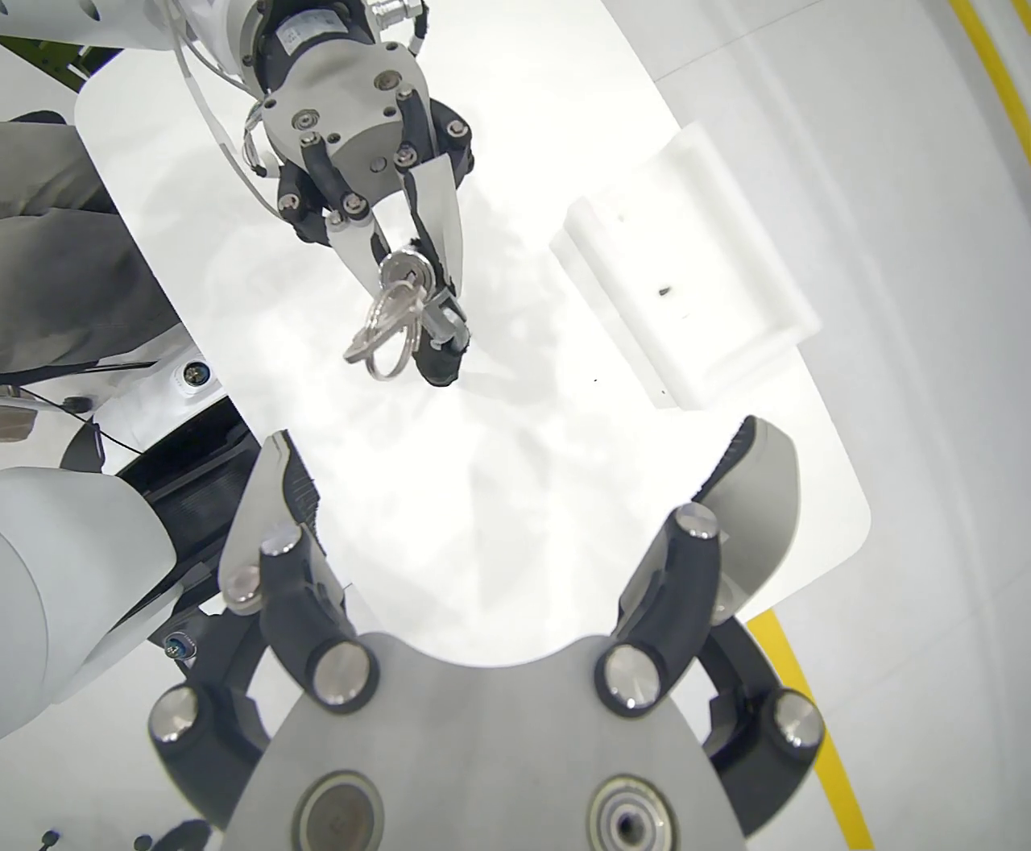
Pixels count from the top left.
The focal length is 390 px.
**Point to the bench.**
[564, 122]

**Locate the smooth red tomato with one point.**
Not in the image

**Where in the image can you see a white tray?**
[710, 267]

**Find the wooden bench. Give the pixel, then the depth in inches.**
Not in frame

